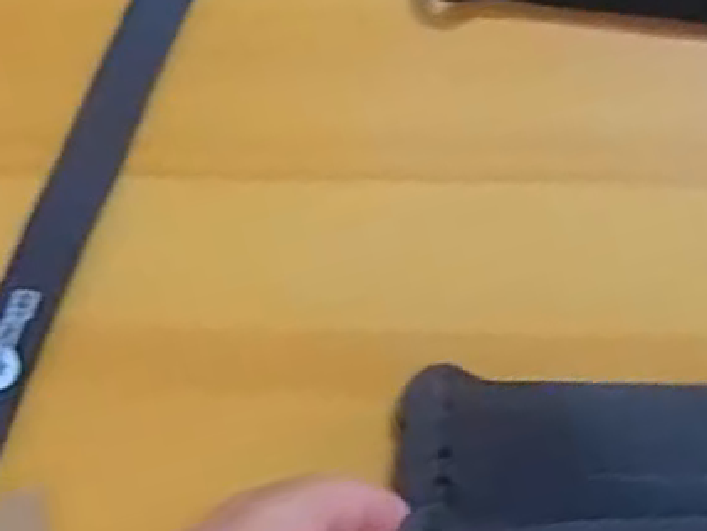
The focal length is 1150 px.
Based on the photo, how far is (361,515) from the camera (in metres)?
0.309

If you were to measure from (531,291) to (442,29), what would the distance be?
0.292 ft

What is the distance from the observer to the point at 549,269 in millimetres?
357

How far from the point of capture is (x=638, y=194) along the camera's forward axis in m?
0.352

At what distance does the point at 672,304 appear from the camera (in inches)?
13.69

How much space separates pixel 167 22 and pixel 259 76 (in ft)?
0.113

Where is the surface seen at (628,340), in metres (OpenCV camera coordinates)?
(0.084, 0.023, 0.349)

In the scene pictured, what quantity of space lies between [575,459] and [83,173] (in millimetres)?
174

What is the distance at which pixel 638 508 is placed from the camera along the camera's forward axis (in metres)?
0.345

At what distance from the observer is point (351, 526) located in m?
0.305

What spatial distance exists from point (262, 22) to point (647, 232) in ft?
0.459

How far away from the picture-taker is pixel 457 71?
36.8 centimetres

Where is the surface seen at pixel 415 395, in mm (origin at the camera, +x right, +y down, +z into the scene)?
(19, 38, 345)

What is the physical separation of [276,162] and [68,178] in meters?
0.064

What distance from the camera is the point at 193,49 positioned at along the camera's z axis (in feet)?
1.216

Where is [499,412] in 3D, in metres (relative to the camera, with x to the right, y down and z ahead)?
(0.044, 0.044, 0.348)

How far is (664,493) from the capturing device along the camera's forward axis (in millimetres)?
344

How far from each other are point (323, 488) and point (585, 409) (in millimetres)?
91
